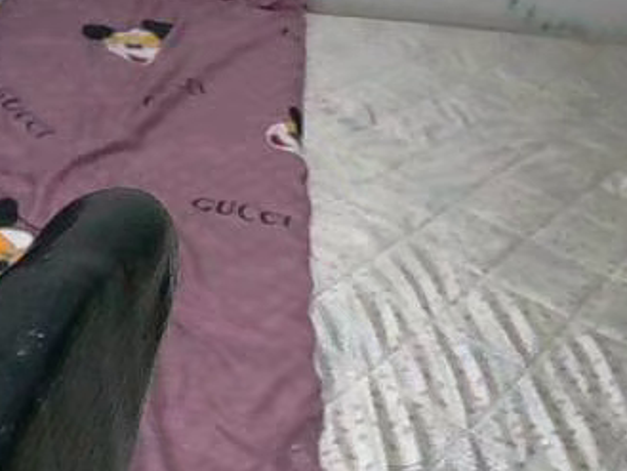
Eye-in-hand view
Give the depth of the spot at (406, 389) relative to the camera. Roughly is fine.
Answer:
Approximately 63 cm.
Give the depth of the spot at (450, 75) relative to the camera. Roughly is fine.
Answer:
Approximately 117 cm.
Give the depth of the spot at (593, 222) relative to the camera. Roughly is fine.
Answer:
Approximately 87 cm.
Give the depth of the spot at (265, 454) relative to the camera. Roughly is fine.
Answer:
Approximately 53 cm.
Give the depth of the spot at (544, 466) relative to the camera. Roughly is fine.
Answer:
Approximately 58 cm.
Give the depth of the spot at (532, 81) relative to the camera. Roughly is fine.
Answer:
Approximately 119 cm.
